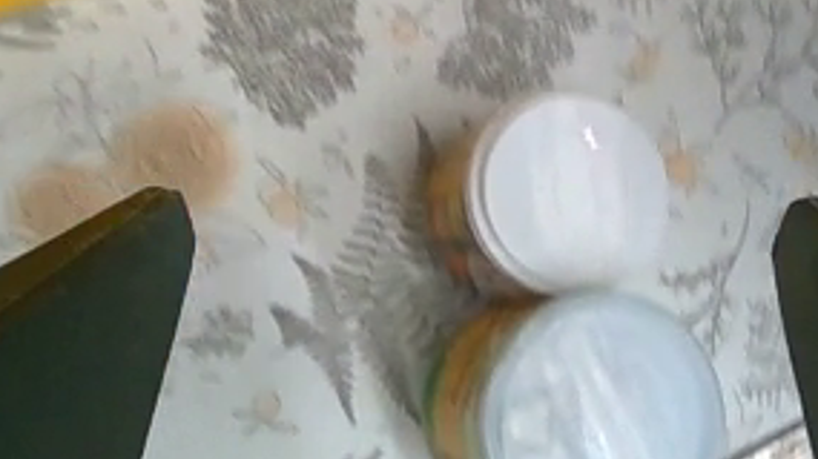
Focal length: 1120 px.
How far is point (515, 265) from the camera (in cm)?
34.0
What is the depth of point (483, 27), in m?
0.433
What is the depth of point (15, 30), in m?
0.383
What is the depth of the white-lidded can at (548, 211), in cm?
34.5
